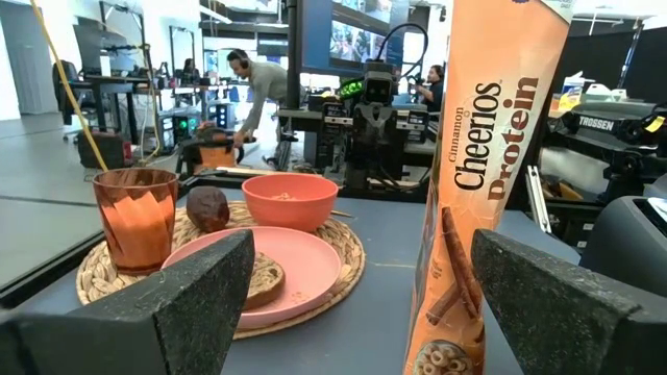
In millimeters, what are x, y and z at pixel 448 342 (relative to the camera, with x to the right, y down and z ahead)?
(73, 98, 218)

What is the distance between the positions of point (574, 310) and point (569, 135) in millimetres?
1125

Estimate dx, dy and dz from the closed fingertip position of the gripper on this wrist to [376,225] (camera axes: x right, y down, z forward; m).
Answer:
(0.065, 0.045, 0.517)

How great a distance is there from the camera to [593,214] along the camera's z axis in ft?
2.48

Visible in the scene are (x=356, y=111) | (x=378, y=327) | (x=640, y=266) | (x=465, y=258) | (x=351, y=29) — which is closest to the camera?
(x=465, y=258)

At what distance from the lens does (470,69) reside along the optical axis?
177mm

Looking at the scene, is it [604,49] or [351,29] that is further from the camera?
[604,49]

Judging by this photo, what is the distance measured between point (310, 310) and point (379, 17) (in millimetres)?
1223

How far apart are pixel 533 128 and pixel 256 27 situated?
5.14 metres

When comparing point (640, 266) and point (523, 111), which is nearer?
point (523, 111)

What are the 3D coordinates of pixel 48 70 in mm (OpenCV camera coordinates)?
(-4340, -1817, 5024)

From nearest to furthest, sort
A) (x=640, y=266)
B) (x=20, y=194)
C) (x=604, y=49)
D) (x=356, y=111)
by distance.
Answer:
(x=640, y=266), (x=356, y=111), (x=20, y=194), (x=604, y=49)

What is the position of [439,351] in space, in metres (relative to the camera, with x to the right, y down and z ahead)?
(0.068, 0.107, 0.223)

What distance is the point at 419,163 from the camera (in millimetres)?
1080

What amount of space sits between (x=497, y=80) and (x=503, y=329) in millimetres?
131

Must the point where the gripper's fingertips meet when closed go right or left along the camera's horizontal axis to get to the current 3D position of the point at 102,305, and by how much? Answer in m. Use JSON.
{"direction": "left", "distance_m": 0.053}

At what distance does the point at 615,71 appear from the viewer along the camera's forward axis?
3.17 m

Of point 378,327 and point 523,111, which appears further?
point 378,327

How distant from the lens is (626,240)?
0.802 feet

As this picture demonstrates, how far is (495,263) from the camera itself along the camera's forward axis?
3.70 inches

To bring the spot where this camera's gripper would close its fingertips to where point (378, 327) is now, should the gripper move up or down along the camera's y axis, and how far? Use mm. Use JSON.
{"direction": "down", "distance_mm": 127}

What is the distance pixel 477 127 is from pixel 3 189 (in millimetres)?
4057

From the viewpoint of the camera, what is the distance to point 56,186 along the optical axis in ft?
10.06

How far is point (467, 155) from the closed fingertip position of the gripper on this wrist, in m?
0.10

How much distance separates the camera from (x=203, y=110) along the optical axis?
188.85 inches

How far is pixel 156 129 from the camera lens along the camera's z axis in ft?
13.42

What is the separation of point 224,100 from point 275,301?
16.841 feet
